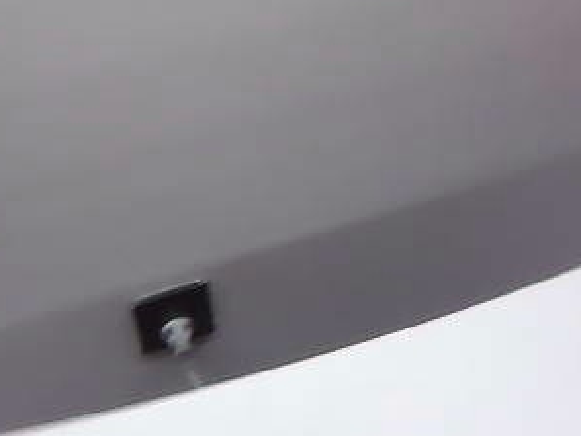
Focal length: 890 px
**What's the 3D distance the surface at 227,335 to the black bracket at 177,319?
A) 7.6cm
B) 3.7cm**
A)

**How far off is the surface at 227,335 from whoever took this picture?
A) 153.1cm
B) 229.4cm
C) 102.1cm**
C)

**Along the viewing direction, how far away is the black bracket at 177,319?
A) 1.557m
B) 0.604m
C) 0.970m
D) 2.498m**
C)

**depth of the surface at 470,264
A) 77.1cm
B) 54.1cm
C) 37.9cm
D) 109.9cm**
D)

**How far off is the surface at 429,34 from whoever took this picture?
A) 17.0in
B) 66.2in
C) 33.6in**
C)

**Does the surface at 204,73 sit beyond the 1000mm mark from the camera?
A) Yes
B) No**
B)

